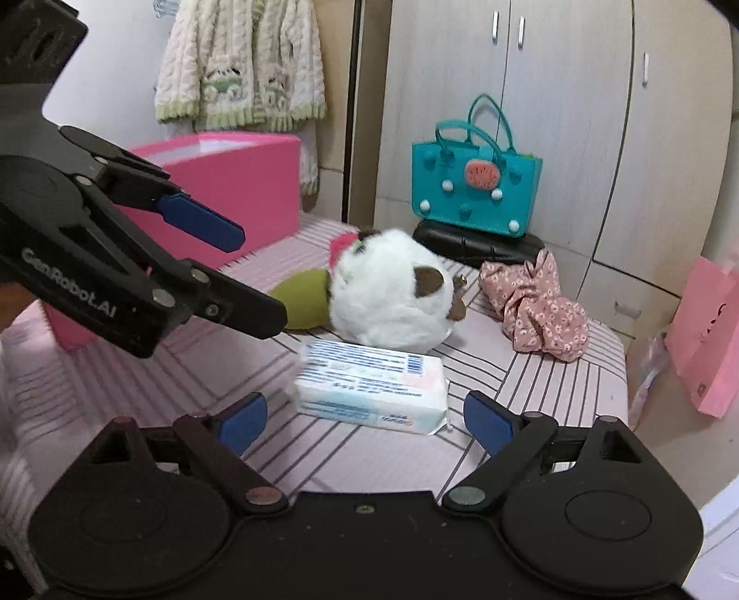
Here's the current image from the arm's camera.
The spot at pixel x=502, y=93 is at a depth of 0.727 m.
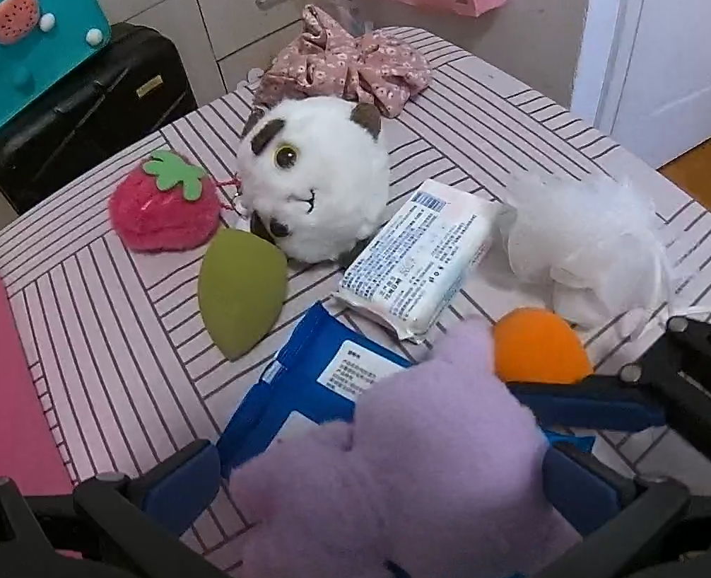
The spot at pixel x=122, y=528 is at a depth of 0.073 m.
